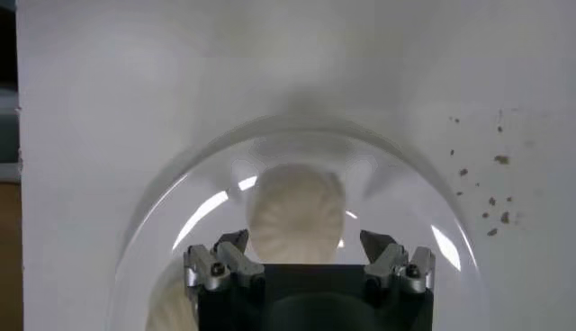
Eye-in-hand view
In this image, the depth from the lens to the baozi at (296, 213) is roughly 26.4cm.
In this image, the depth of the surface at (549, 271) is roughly 28.5cm.
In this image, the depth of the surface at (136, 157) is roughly 26.7cm.
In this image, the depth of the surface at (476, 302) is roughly 27.3cm.
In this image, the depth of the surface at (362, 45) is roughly 28.1cm.
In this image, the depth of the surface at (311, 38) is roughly 27.9cm.
